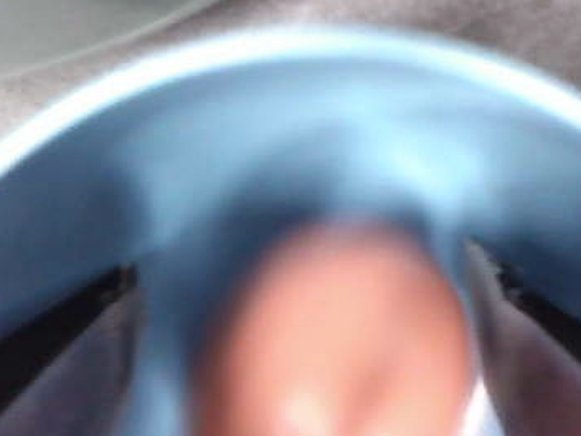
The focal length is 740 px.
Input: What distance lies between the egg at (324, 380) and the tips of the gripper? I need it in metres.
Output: Estimated at 0.025 m.
